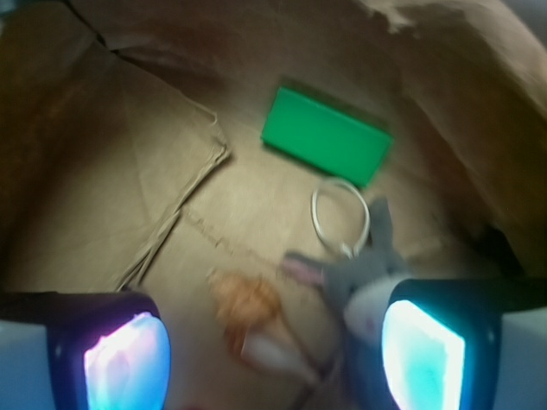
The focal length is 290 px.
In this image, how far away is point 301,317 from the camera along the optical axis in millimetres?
144

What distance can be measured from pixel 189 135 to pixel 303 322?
0.378 feet

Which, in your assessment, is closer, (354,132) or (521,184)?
(521,184)

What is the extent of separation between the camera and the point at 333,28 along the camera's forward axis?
0.113 metres

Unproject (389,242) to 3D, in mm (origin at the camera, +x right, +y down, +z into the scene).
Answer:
(52, 17, 130)

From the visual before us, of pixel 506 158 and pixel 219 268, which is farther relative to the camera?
pixel 219 268

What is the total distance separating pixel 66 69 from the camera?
0.458 feet

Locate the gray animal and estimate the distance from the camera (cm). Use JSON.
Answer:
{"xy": [365, 278], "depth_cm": 11.6}

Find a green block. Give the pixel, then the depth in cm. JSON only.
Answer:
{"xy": [327, 135], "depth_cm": 14.2}

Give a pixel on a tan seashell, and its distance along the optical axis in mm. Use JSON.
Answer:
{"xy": [250, 313], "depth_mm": 118}

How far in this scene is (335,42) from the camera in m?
0.120

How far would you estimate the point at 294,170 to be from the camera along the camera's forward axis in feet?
0.511

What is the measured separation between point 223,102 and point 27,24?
9.8 cm

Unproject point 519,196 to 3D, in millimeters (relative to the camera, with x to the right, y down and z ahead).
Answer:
(86, -3, 96)

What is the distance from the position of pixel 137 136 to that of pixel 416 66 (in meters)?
0.138

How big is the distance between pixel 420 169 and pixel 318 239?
0.216 feet

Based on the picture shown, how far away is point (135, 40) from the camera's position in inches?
5.71

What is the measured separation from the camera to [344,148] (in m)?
0.142

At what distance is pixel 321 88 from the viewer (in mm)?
144
